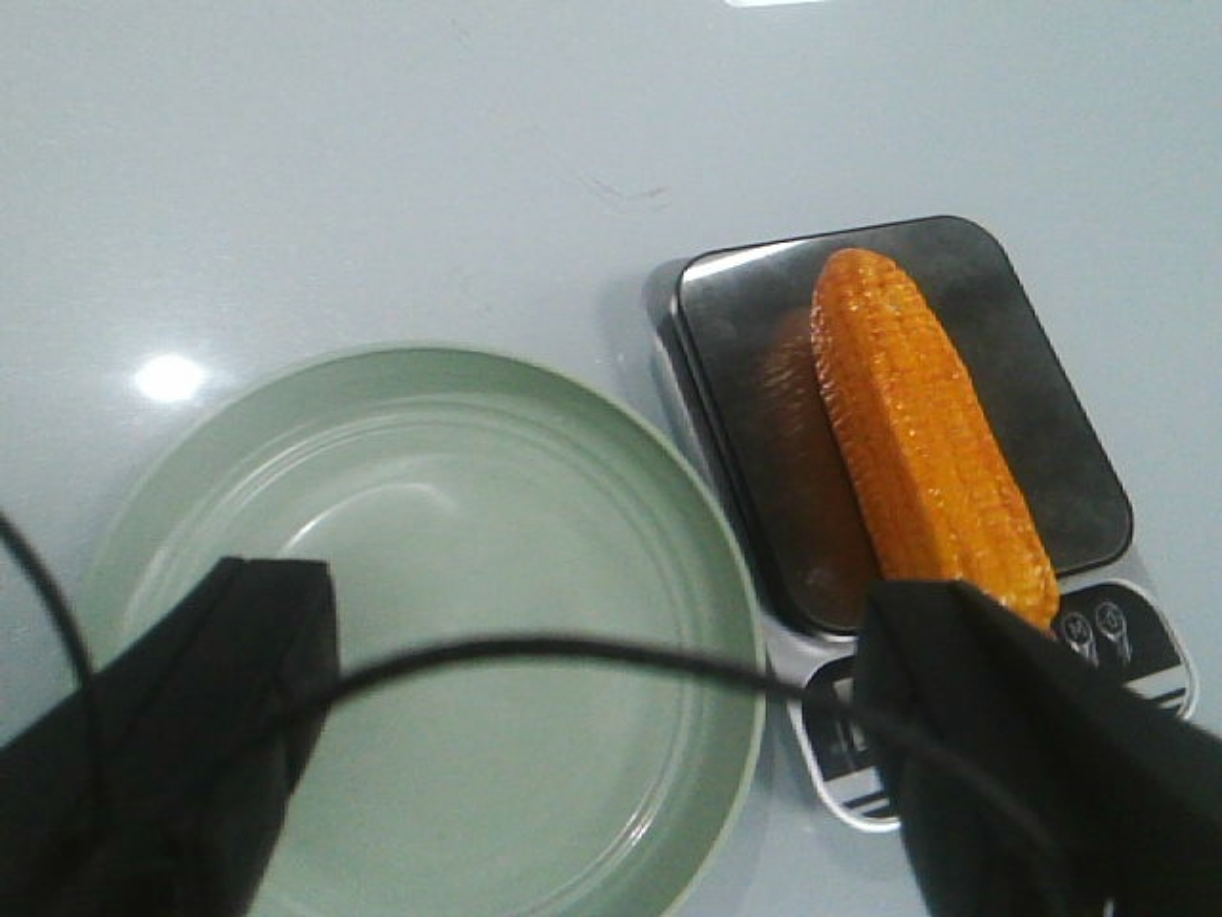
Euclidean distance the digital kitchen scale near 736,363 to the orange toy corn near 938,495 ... 8.3 centimetres
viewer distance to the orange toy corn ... 27.5 centimetres
